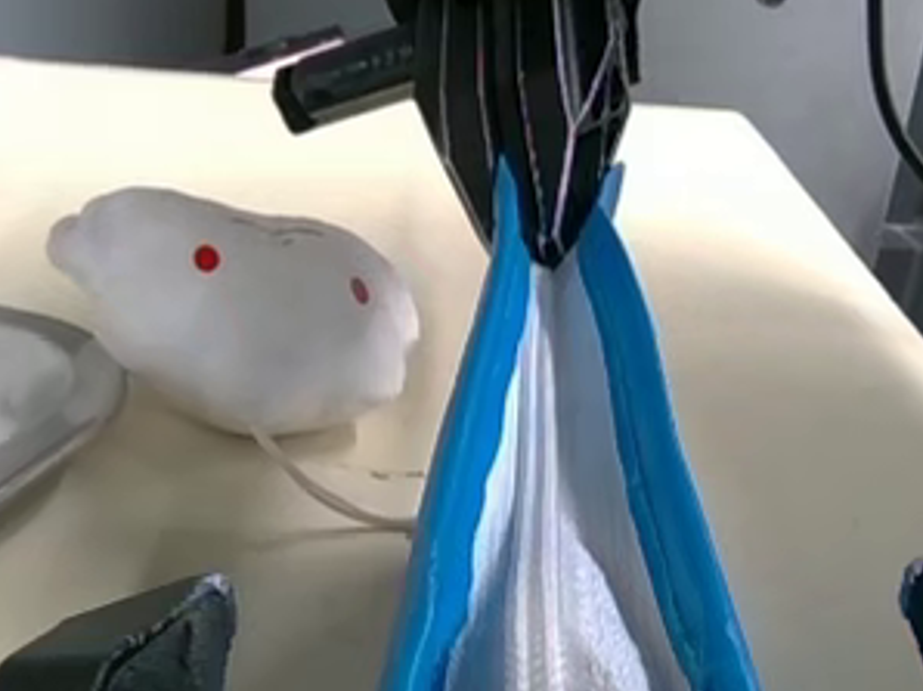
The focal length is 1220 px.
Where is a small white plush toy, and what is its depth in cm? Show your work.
Position in the image: (264, 323)
Opposite edges: (84, 286), (408, 355)
Apparent size = √((408 - 84)² + (355 - 286)²) = 331 px
Real size ≈ 7.6 cm
Depth = focal length · real size / apparent size = 1220 · 7.6 / 331 = 28.0 cm
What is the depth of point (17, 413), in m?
0.28
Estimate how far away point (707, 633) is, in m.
0.11
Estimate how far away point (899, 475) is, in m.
0.30
